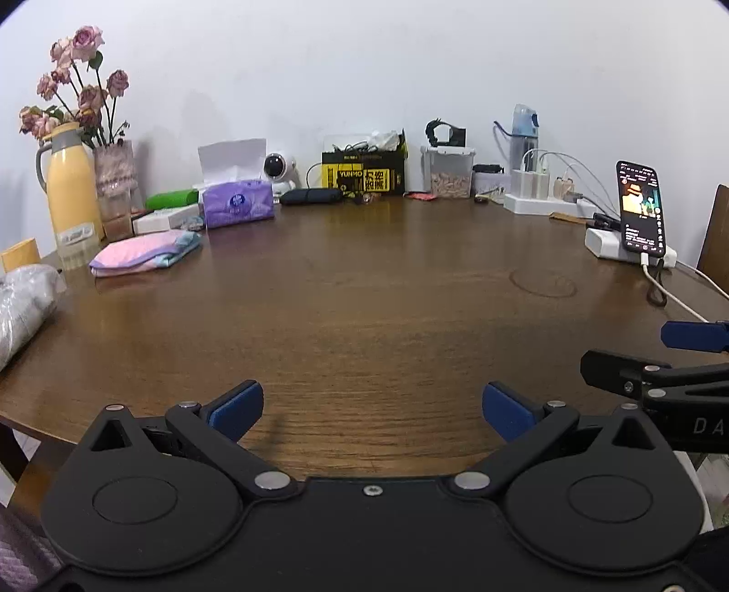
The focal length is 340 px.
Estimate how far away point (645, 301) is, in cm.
28.2
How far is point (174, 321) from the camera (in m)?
0.276
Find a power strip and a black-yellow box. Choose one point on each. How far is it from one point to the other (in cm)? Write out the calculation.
Power strip: at (603, 243), depth ≈ 38.5 cm
Black-yellow box: at (355, 171), depth ≈ 75.0 cm
Difference in the image plane ≈ 41.9 cm
Depth difference = 75.0 - 38.5 = 36.5 cm
Distance = √(difference in the image plane² + depth difference²) = √(41.9² + 36.5²) = 55.6 cm
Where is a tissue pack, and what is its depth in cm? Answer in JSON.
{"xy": [233, 202], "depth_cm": 56.9}
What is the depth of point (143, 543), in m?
0.035
